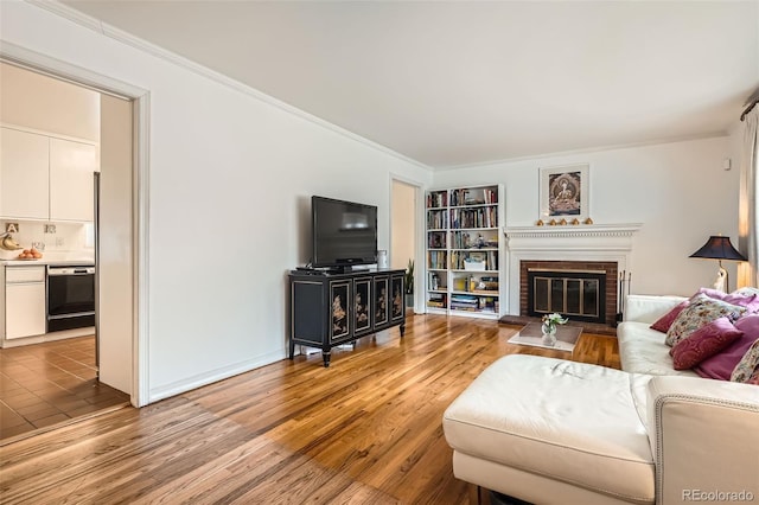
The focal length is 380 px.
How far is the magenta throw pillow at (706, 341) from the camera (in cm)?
198.3
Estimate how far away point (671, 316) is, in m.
2.854
